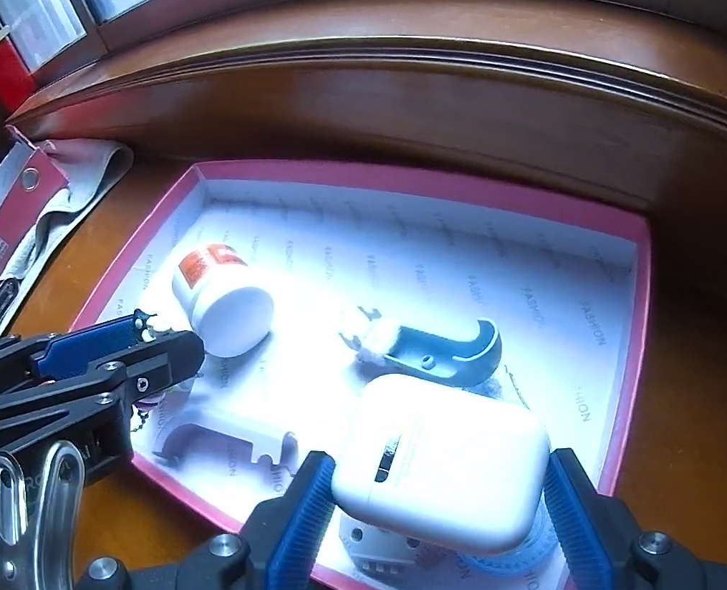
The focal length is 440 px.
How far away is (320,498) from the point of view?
0.098 m

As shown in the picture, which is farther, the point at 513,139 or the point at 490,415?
the point at 513,139

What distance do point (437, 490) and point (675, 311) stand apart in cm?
14.4

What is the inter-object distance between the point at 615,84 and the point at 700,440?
0.142 m

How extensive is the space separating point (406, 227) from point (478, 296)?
6.0 centimetres

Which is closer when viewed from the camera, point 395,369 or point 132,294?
point 395,369

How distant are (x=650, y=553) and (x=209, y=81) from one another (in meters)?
0.312

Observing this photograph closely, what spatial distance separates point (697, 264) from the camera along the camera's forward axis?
0.154 meters

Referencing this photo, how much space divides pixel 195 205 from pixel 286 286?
11.7 cm

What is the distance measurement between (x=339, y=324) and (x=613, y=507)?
149mm

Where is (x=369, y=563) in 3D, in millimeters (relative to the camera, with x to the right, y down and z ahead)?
(-1, 93, 134)

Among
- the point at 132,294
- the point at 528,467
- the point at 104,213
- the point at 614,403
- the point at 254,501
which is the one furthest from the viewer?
the point at 104,213

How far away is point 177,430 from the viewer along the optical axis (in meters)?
0.179

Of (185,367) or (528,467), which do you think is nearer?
(528,467)

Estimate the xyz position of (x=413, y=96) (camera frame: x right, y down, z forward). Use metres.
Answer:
(0.019, -0.090, 0.184)

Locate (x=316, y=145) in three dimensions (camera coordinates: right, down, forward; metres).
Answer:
(-0.030, -0.089, 0.252)

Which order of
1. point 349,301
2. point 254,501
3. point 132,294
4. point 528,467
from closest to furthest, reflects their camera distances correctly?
1. point 528,467
2. point 254,501
3. point 349,301
4. point 132,294

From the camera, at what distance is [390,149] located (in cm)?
22.2

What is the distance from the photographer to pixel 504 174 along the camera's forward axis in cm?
19.0

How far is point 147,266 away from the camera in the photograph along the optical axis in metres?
0.266

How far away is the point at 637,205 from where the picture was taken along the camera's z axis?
6.13 inches

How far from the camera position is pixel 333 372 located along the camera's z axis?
19.0 cm

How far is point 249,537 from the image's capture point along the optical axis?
3.03 inches
